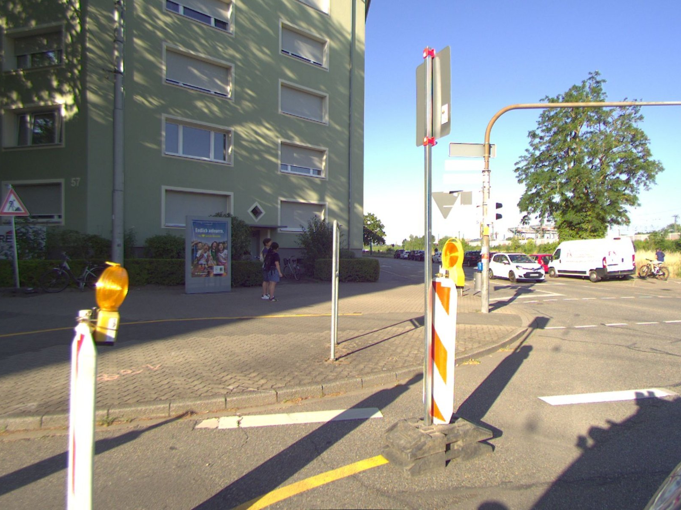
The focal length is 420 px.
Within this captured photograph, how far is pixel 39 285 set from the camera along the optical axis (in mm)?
12623

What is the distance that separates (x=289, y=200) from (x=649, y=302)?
1598cm

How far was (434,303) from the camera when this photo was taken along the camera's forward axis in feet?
39.0

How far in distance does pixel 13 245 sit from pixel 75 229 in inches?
102

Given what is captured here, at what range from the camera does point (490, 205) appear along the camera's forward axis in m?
10.6

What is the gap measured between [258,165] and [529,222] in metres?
28.8

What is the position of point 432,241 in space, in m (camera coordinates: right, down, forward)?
(0.71, -0.10, 3.23)

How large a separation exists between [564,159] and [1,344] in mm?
36485

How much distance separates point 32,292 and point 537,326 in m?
13.1

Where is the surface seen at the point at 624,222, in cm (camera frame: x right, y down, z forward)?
(2431, -270, 3522)

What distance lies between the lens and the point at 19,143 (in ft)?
58.8

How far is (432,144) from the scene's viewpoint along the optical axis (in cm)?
313

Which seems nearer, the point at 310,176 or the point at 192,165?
the point at 192,165

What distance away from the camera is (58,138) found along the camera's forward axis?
17.1 m

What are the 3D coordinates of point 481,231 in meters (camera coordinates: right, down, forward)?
(3.71, -0.59, 11.00)

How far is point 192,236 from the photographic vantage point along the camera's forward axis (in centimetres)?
1313

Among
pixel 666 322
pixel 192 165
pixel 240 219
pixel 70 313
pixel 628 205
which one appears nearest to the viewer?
pixel 666 322

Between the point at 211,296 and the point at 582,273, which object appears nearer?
the point at 211,296

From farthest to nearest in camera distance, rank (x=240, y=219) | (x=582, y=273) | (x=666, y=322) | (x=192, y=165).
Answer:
(x=582, y=273), (x=192, y=165), (x=240, y=219), (x=666, y=322)

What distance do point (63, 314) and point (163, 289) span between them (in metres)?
5.00

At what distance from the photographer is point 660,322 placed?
8.62 metres

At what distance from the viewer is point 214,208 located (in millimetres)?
19594

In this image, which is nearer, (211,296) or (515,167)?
(211,296)
